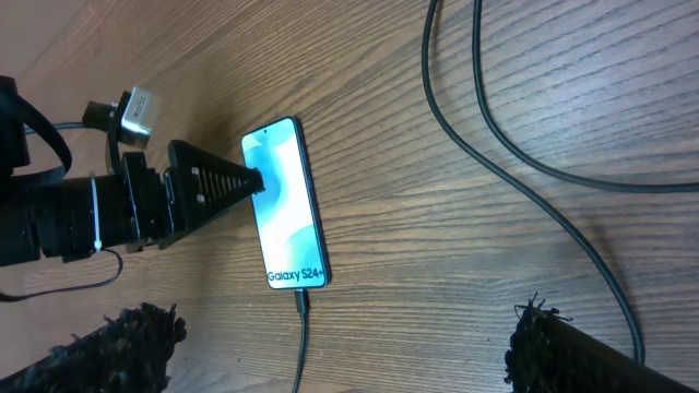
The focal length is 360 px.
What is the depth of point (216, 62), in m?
0.382
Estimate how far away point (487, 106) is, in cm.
24.1
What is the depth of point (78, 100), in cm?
56.2
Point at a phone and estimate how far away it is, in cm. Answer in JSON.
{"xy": [285, 205], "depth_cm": 33.4}
